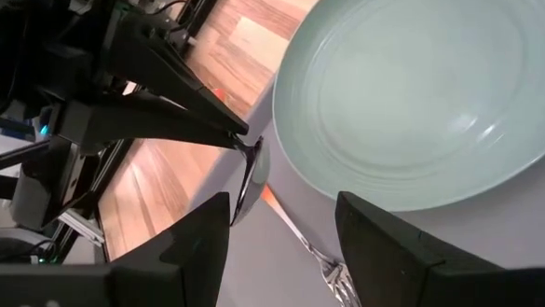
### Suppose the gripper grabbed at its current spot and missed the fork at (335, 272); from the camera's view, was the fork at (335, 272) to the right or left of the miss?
Right

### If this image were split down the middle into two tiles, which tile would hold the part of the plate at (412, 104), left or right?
Right

